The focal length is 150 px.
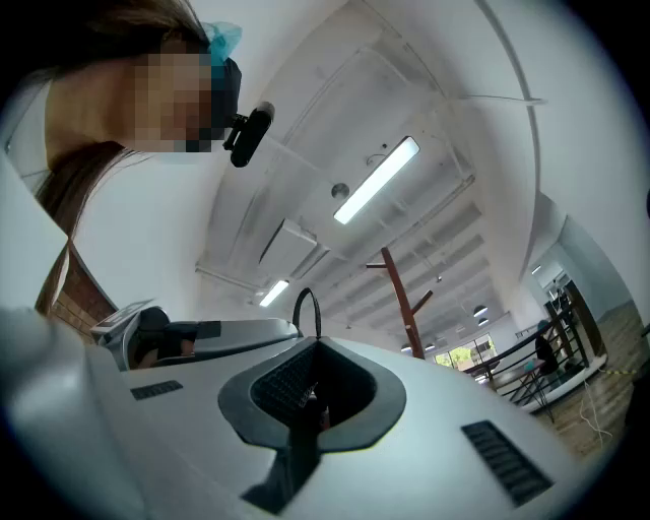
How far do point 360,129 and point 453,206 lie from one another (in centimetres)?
209.7

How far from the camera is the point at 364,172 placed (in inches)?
69.26

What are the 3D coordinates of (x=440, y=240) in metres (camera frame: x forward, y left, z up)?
(2.708, -2.344, 0.392)

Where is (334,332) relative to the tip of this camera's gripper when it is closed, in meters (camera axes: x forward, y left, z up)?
(4.125, -0.269, -2.092)

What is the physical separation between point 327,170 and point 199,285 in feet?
10.74

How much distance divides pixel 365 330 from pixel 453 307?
3.04 metres

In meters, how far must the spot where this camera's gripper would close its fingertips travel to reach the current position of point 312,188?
1.99

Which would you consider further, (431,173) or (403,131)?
(431,173)

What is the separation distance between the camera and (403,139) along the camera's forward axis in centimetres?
112.7

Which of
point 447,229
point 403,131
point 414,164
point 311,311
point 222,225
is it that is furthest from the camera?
point 311,311

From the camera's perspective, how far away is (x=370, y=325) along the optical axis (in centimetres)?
489.6

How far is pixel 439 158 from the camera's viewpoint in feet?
5.35

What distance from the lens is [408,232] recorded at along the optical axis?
2.47 metres

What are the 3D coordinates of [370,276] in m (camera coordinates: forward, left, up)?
(3.412, -1.015, -0.399)

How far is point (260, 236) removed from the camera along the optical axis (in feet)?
7.41

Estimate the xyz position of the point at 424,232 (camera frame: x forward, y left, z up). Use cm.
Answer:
(257.1, -184.2, 51.1)

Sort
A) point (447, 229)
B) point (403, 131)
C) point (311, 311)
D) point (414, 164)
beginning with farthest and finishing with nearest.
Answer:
1. point (311, 311)
2. point (447, 229)
3. point (414, 164)
4. point (403, 131)

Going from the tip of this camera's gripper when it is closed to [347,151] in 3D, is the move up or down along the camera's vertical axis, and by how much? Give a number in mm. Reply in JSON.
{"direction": "up", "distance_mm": 1311}

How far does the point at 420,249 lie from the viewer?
2887 mm

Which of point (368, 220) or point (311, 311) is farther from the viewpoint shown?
point (311, 311)

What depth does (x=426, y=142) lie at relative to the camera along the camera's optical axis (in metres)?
1.49

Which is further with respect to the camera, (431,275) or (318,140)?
(431,275)

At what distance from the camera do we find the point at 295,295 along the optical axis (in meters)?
3.63

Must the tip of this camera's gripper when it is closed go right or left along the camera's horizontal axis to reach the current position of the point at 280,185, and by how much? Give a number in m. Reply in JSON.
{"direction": "left", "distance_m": 0.551}

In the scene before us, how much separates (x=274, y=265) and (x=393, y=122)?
2361mm

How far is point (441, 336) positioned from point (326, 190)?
19.692 ft

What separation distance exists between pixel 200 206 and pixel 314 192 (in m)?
1.34
